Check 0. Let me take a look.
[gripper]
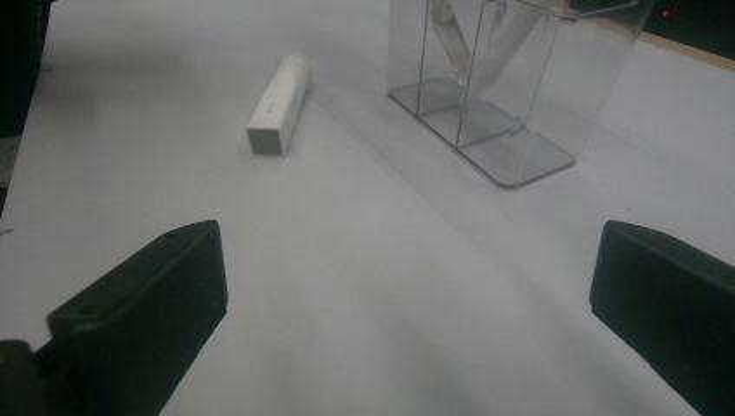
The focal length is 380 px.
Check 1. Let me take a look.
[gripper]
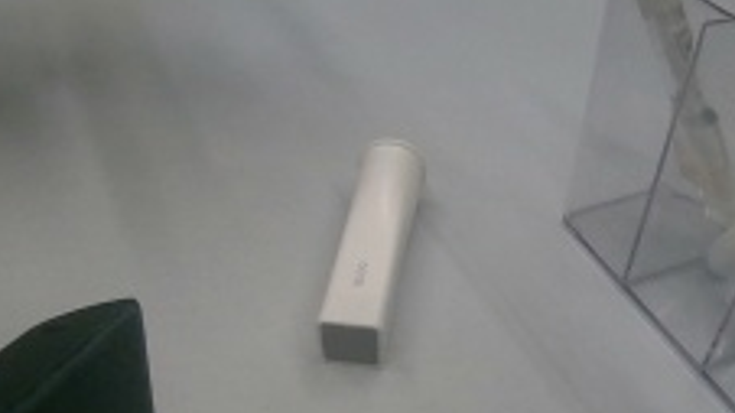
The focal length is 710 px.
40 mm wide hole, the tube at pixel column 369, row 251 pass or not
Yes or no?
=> Yes
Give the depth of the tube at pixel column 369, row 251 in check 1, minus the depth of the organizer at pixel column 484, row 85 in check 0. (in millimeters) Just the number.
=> 42
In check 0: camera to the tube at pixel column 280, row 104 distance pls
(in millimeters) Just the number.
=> 219
